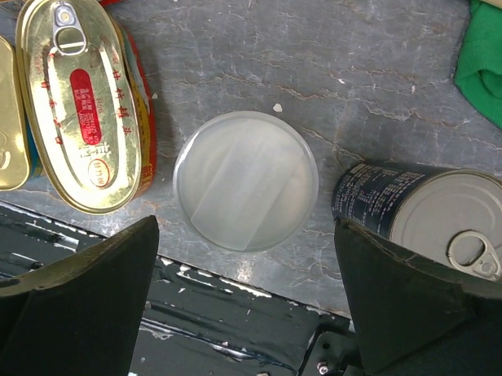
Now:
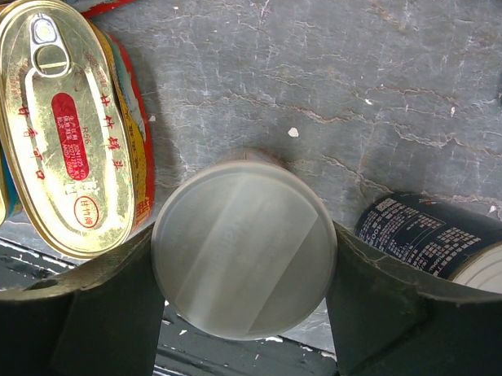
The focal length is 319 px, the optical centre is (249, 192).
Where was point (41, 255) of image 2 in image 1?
[53, 220]
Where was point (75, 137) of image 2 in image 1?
[90, 107]
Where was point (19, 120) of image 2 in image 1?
[41, 93]
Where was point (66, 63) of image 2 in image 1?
[83, 43]
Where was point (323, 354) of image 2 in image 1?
[307, 308]
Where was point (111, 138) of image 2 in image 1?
[121, 108]
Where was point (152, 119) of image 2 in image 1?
[155, 96]
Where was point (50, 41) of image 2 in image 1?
[69, 25]
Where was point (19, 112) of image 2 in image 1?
[42, 86]
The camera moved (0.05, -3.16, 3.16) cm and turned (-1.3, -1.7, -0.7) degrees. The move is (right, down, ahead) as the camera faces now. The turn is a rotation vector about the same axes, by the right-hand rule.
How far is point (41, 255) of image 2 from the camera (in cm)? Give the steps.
In image 1: (53, 220)
Lens distortion: small
With the camera's turn undone = (53, 220) rotated by (1.3, 1.7, 0.7) degrees = (66, 210)
Shift in y = 210 - 255 = -45 px
Pixels from centre = 210 - 192 = 18 px
Depth = (focal length * move down - pixels from centre * move ahead) / shift = (319 * (-3.16) - 18 * 3.16) / (-45) = (-1008.04 - 56.88) / (-45) = -1064.92 / (-45) = 23.7 cm
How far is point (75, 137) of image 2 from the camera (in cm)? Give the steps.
In image 1: (90, 107)
Lens distortion: small
With the camera's turn undone = (90, 107) rotated by (1.3, 1.7, 0.7) degrees = (102, 99)
Shift in y = 99 - 137 = -38 px
Pixels from centre = 99 - 192 = -93 px
Depth = (focal length * move down - pixels from centre * move ahead) / shift = (319 * (-3.16) - (-93) * 3.16) / (-38) = (-1008.04 - (-293.88)) / (-38) = -714.16 / (-38) = 18.8 cm
